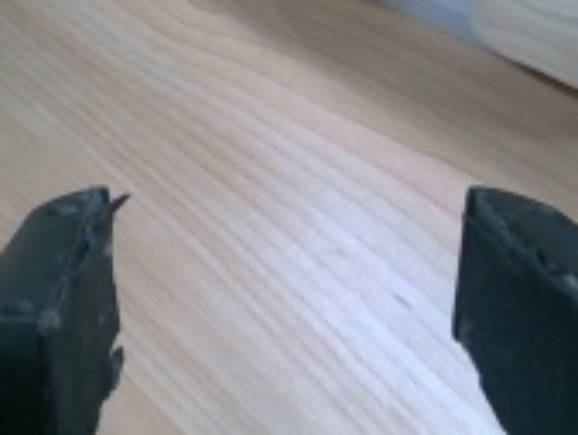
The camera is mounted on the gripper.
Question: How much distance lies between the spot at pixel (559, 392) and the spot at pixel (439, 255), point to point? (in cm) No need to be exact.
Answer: 14

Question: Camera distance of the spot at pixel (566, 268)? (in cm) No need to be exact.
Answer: 8

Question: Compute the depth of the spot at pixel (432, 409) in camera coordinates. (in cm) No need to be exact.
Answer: 20

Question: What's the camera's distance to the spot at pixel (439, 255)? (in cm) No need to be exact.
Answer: 22

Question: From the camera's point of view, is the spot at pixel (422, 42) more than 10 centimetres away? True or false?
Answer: true

